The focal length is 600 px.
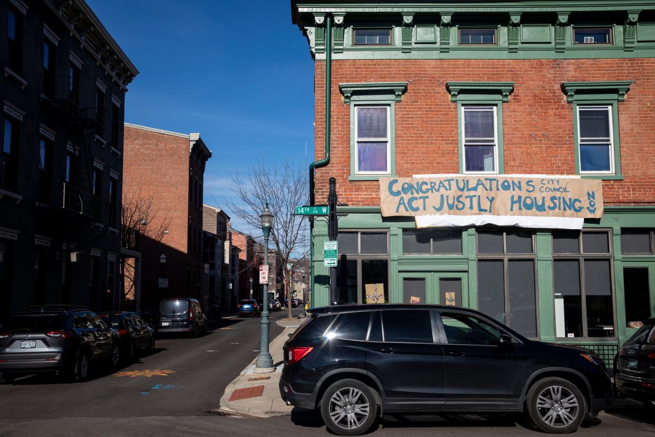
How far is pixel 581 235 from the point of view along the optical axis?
48.5ft

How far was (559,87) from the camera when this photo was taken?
49.5 feet

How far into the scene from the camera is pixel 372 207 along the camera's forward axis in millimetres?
14680

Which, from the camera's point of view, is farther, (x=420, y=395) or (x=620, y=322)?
(x=620, y=322)

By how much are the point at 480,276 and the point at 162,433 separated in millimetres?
8777

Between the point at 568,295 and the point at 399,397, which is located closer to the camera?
the point at 399,397

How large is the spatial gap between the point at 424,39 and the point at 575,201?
552cm

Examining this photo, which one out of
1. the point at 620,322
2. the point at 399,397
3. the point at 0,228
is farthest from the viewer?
the point at 0,228

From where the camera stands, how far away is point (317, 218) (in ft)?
48.8

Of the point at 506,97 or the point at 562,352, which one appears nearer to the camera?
the point at 562,352

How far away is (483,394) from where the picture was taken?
8422 mm

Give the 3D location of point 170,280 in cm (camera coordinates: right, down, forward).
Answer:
(-1147, 453, 4384)

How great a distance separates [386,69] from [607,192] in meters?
6.25

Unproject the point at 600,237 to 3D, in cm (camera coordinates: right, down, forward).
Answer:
(675, 46, 1483)

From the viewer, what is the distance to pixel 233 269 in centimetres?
7694

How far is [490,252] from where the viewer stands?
1470 cm

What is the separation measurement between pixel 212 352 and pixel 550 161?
1265cm

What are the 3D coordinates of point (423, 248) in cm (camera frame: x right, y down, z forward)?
(236, 74, 1470)

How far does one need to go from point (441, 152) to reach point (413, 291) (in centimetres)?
351

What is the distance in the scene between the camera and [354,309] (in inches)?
351

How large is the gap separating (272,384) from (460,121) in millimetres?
7802

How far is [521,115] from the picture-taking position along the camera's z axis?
15.0 meters

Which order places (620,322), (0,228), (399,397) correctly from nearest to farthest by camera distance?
(399,397), (620,322), (0,228)
